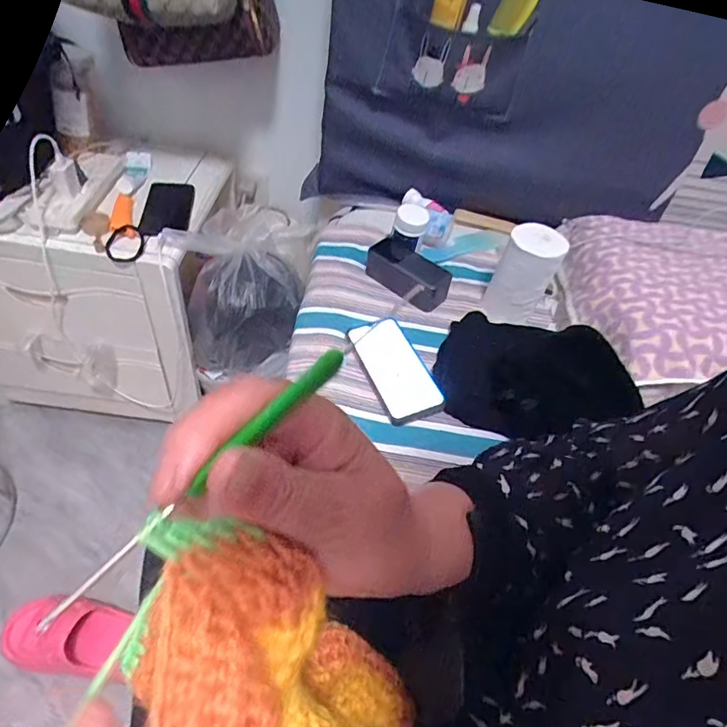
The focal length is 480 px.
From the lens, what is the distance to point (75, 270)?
851mm

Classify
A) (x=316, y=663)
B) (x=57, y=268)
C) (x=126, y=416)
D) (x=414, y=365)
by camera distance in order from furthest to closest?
1. (x=126, y=416)
2. (x=57, y=268)
3. (x=414, y=365)
4. (x=316, y=663)

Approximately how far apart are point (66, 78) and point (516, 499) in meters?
1.180

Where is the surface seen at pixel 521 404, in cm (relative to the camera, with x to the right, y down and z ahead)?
(18.4, 4.8, 56.2)

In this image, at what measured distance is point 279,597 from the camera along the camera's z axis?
153 mm

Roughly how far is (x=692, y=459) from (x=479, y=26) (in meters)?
0.976

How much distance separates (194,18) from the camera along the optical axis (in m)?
0.766

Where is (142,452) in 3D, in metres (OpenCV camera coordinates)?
(-0.515, 0.207, 1.121)

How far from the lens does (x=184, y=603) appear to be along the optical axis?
13.8cm

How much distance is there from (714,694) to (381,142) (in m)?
0.989

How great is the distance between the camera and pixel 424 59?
83.3cm

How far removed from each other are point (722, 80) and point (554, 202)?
316 mm

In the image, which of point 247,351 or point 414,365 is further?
point 247,351

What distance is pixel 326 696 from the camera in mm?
243

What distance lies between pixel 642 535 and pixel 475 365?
1.369 ft

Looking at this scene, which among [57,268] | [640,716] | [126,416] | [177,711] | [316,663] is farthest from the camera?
[126,416]

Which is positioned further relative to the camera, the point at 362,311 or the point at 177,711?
the point at 362,311

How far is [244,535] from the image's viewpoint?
153mm

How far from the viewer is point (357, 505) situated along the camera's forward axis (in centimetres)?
17.4

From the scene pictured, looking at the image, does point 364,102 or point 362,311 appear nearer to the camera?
point 362,311

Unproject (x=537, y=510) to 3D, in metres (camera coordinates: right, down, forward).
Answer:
(0.096, 0.081, 0.267)

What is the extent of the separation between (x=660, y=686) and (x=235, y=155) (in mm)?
1369

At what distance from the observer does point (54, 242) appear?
83.8cm
